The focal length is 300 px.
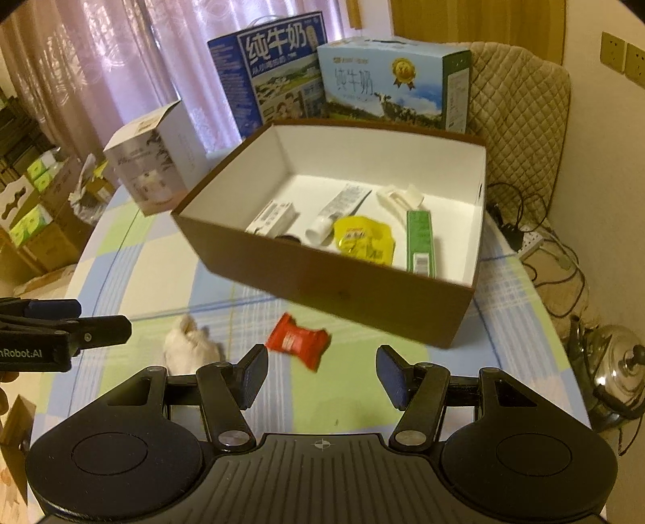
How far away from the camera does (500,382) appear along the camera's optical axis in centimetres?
7.5

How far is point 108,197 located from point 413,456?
1.304 meters

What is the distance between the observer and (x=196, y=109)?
4.134 feet

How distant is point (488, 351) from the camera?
0.282m

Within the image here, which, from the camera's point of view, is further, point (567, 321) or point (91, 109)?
point (91, 109)

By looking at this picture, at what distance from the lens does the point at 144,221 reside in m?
0.539

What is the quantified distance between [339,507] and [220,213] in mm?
419

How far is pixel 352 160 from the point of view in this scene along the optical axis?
1.469ft

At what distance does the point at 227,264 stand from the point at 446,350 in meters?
0.275

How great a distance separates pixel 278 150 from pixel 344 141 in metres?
0.126

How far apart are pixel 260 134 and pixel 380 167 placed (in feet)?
0.646

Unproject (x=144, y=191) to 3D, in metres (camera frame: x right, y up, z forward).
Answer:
(-0.346, 0.171, 0.497)

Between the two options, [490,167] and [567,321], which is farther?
[490,167]

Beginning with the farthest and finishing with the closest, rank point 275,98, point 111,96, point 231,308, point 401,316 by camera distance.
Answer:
point 111,96
point 275,98
point 231,308
point 401,316

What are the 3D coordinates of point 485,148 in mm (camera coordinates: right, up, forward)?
(209, 168, 319)

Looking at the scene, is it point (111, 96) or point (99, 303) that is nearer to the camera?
point (99, 303)

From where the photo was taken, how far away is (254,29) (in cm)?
36.8

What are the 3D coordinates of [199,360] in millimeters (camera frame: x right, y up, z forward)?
(-129, -86, 291)

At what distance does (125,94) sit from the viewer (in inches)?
43.02

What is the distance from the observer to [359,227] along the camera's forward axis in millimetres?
388

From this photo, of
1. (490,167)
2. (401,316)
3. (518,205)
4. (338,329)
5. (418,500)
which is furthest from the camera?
(518,205)

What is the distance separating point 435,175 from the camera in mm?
401

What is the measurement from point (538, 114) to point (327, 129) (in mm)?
591
